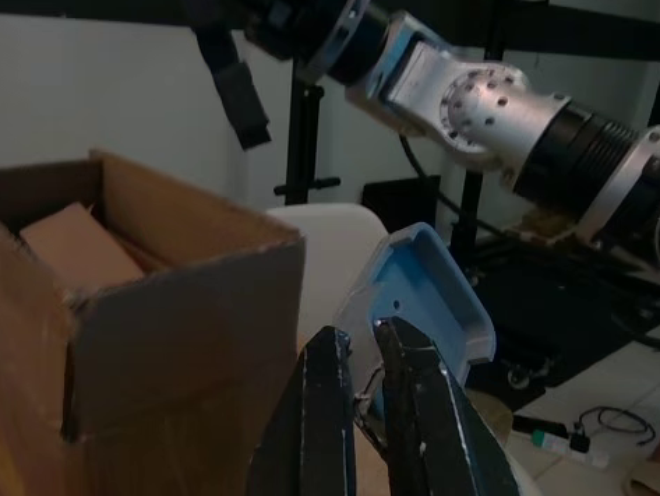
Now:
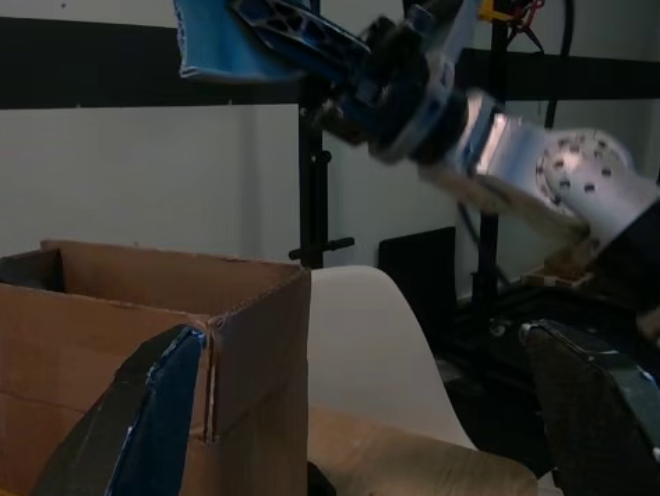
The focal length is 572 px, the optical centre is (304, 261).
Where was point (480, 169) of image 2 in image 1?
moved
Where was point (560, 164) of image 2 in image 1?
moved
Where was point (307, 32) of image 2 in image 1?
moved
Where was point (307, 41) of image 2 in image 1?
moved
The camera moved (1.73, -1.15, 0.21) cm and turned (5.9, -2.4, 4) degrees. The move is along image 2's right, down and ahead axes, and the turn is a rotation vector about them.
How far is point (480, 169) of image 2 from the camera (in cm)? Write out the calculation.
Same point in image 1: it moved, so can't triangulate
Depth ≈ 30.3 cm
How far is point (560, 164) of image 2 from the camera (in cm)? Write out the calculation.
Same point in image 1: it moved, so can't triangulate
Depth ≈ 29.6 cm
